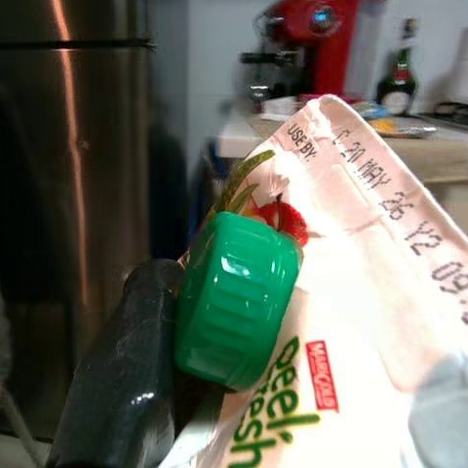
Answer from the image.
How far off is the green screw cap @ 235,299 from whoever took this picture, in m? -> 0.062 meters
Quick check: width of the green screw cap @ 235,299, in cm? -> 1.8 centimeters
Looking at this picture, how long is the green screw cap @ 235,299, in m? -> 0.028 meters
